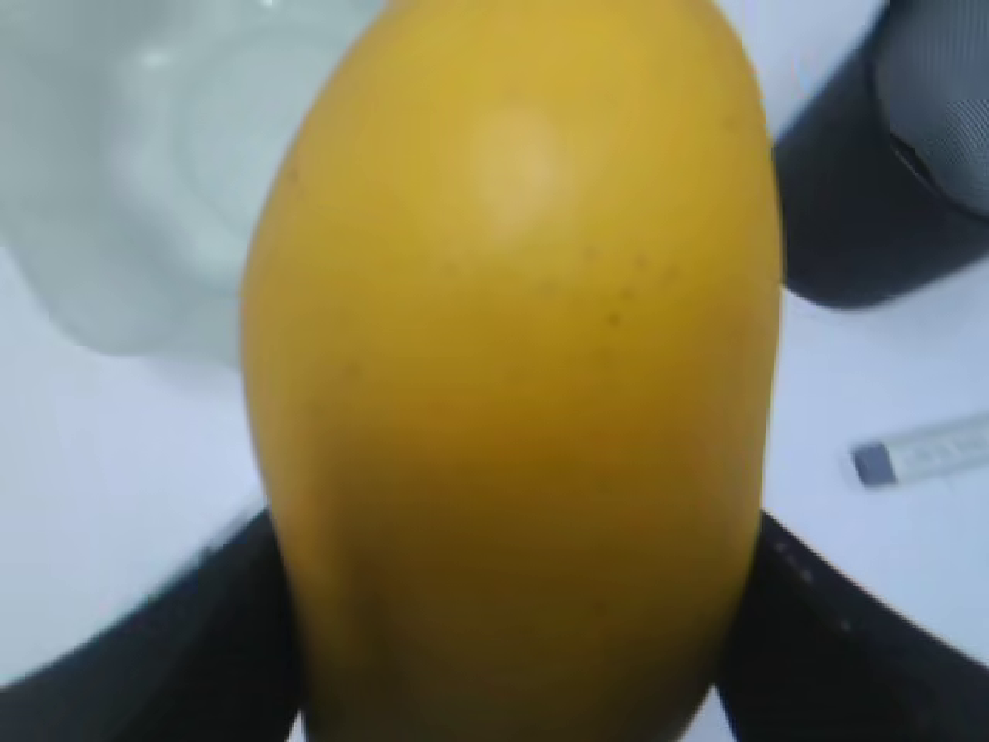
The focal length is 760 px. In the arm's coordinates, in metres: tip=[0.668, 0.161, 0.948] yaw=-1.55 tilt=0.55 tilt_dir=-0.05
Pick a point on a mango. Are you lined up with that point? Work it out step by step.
Mango: at (519, 373)
Going straight down, the gripper lands at: (509, 544)
Gap right in the image ≈ -0.004 m
Gap up in the image ≈ 0.019 m
Image right, in the arm's axes = (cos(yaw), sin(yaw)) = (cos(-1.55), sin(-1.55)) = (0.021, -1.000)
Image up, in the arm's axes = (-sin(yaw), cos(yaw)) = (1.000, 0.021)
Move = gap right × image right + gap up × image up = -0.004 × (0.021, -1.000) + 0.019 × (1.000, 0.021) = (0.019, 0.004) m
New position = tip + move = (0.668, 0.161) + (0.019, 0.004) = (0.687, 0.165) m
Length of the move = √(0.019² + 0.004²) = 0.019 m
Lined up (within 0.02 m)? 0.019 < 0.02, so yes
